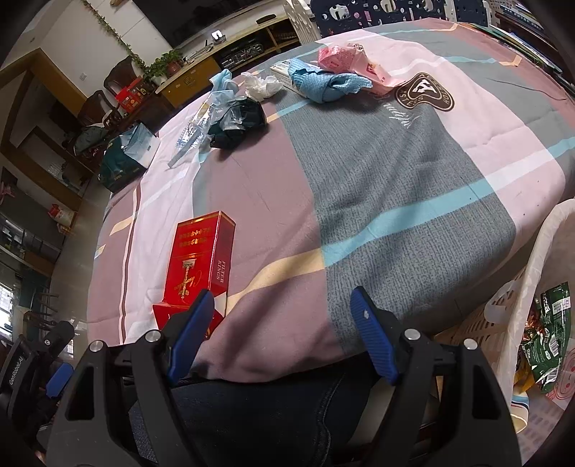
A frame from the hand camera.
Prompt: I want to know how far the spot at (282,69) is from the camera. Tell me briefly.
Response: 284 mm or so.

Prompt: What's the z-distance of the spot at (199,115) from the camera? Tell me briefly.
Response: About 296 mm.

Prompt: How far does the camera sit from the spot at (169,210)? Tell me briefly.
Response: 255 mm.

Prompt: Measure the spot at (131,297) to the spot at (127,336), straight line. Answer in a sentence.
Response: The distance is about 51 mm.

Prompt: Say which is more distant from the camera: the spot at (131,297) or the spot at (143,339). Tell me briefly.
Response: The spot at (131,297), by depth.

